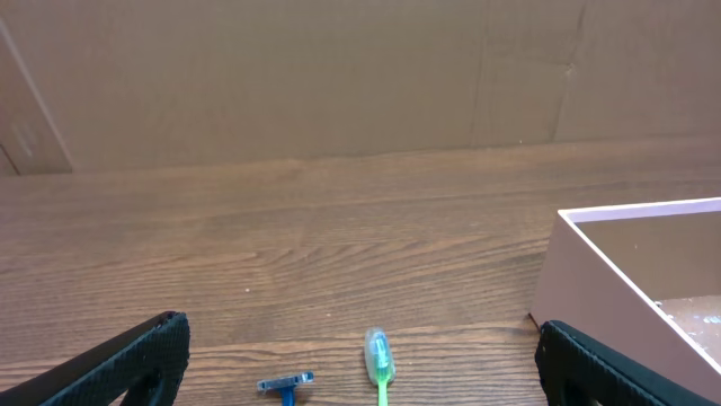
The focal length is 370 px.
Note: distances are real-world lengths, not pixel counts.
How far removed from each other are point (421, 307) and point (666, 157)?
1.675ft

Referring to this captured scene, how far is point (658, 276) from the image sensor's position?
298mm

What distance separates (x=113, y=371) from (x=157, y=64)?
560 mm

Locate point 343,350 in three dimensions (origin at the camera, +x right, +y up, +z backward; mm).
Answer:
(-15, -114, -285)

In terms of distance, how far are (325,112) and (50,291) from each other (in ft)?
1.315

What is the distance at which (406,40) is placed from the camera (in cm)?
52.5

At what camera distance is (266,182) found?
0.538 m

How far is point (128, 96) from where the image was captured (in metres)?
0.536

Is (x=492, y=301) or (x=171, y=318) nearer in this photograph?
(x=171, y=318)

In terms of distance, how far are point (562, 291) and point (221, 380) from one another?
254 millimetres

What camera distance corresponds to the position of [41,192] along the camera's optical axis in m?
0.540

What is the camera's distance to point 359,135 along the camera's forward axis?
1.954 feet

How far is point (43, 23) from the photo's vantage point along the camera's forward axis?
0.479 meters

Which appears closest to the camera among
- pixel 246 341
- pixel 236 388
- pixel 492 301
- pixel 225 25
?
pixel 236 388

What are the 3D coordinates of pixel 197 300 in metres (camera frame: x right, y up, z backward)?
(-0.151, -0.089, -0.336)

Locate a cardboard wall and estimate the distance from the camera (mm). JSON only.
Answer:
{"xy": [339, 79], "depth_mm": 547}

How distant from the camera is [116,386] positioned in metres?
0.069

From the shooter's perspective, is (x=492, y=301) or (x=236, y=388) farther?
(x=492, y=301)
